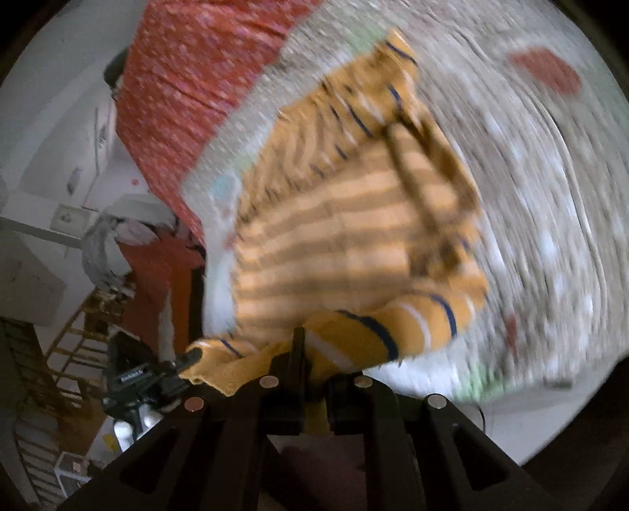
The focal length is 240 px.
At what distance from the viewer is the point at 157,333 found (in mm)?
1800

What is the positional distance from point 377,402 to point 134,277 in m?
2.104

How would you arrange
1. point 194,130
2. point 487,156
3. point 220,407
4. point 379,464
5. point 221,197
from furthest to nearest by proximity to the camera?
1. point 221,197
2. point 194,130
3. point 487,156
4. point 220,407
5. point 379,464

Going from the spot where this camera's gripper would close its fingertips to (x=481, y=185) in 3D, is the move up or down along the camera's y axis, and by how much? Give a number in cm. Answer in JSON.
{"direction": "up", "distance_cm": 11.4}

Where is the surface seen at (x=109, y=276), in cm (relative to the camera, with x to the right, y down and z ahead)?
(-159.7, 6.6, 142.9)

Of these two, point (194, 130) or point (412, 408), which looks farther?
point (194, 130)

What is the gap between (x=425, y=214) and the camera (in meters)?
0.197

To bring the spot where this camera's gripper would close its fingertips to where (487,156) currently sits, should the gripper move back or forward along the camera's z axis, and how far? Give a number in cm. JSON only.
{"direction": "forward", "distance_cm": 3.5}

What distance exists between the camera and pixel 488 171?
0.168 metres

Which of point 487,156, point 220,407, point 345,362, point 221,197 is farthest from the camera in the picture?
point 221,197

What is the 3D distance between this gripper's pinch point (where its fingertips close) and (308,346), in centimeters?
2.4

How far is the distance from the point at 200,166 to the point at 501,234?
71.2cm

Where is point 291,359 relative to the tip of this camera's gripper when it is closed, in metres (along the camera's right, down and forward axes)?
(-0.009, 0.001, -0.034)

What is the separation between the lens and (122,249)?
1385 mm

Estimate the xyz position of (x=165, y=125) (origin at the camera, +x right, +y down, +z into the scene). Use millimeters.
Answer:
(-409, -400, 502)

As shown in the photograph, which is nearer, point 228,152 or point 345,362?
point 345,362

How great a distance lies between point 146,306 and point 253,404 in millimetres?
2371

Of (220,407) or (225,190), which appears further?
(225,190)

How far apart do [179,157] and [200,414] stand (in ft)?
2.433

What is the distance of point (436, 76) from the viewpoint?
188mm

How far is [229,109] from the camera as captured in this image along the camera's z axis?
0.458 metres

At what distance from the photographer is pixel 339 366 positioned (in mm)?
93

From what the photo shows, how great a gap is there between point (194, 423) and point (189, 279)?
6.419 feet

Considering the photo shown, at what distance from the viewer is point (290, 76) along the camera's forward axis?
1.235 ft

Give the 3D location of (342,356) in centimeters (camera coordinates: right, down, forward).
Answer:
(1.3, 3.8, 9.9)

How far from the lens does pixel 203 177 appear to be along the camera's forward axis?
640mm

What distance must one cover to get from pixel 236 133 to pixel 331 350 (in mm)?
583
